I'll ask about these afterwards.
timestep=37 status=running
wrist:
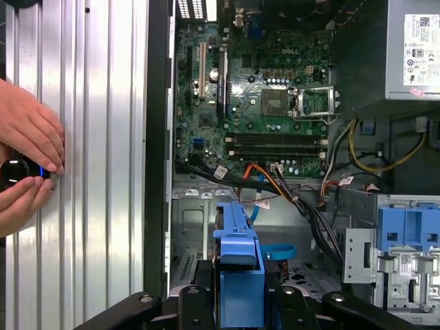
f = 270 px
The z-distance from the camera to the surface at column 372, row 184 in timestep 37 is 40.6 cm.
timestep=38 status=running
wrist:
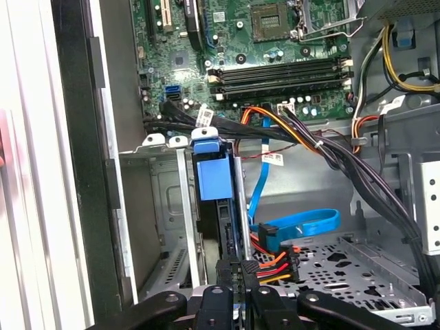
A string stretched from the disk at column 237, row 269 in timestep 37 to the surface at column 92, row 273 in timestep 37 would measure 42.1 cm.
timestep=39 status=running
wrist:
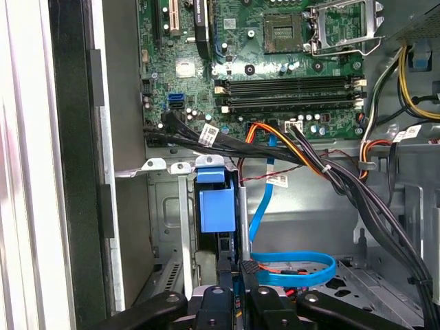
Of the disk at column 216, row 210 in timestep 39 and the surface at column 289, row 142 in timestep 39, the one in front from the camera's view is the disk at column 216, row 210 in timestep 39.
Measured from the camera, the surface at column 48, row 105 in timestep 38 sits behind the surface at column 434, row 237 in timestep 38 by 16.9 cm.
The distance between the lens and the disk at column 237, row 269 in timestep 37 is 13.1 cm.
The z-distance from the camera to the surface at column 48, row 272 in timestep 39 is 33.7 cm.
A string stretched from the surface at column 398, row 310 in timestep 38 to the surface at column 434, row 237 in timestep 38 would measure 5.3 cm.
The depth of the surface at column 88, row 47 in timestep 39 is 15.0 cm.
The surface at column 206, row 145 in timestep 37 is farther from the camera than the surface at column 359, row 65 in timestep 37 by 8.4 cm.
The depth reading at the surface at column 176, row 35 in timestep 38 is 31.6 cm.
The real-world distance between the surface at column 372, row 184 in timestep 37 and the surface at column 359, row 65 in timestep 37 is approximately 17.2 cm.
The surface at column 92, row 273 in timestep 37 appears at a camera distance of 46.3 cm.
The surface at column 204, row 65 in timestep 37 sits 42.8 cm from the camera.
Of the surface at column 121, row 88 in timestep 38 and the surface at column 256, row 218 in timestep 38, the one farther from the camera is the surface at column 256, row 218 in timestep 38.
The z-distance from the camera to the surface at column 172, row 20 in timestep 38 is 31.2 cm.
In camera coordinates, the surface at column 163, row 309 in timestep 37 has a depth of 10.8 cm.
